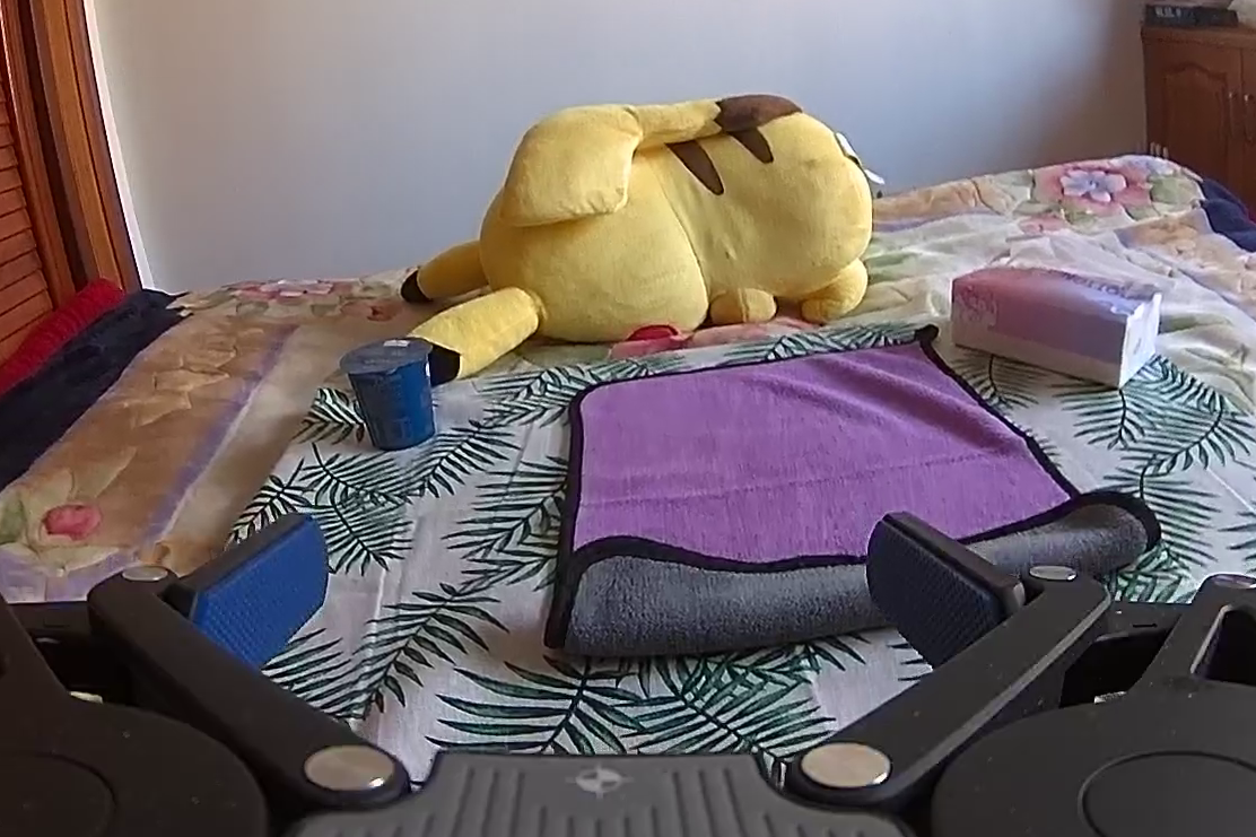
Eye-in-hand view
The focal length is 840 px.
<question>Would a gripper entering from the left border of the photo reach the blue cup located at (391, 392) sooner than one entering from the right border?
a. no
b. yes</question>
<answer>b. yes</answer>
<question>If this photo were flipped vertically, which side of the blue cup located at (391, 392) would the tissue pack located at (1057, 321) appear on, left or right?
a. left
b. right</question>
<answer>b. right</answer>
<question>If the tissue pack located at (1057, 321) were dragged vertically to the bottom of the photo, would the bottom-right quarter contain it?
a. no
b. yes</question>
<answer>b. yes</answer>
